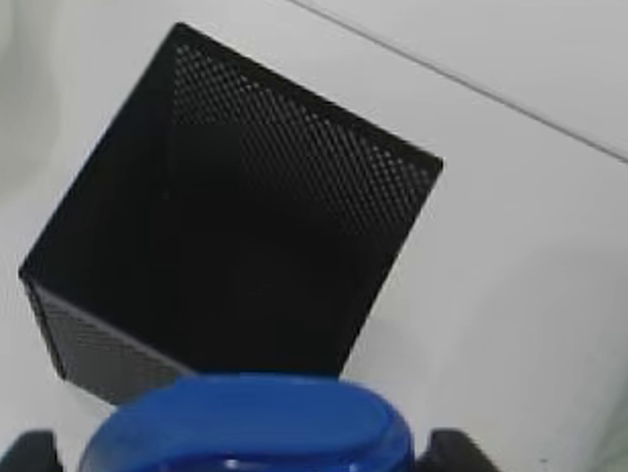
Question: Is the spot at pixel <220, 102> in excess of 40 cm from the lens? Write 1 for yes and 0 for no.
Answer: 0

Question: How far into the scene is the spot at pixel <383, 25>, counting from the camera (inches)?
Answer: 14.7 in

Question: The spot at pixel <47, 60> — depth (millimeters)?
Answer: 349 mm

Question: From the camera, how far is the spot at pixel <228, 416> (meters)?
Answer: 0.109 m

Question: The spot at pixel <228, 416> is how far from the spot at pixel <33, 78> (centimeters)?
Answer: 26.4 cm

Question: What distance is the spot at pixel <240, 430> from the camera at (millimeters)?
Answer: 107 mm

